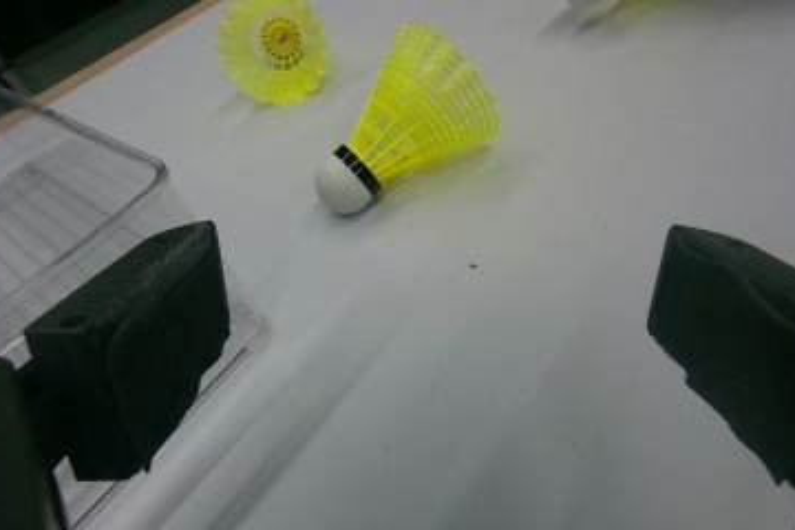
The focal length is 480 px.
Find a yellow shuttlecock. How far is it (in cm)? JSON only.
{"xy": [272, 40], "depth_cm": 29.2}
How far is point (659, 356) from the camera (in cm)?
15.0
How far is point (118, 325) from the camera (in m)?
0.065
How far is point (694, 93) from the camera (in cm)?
23.0
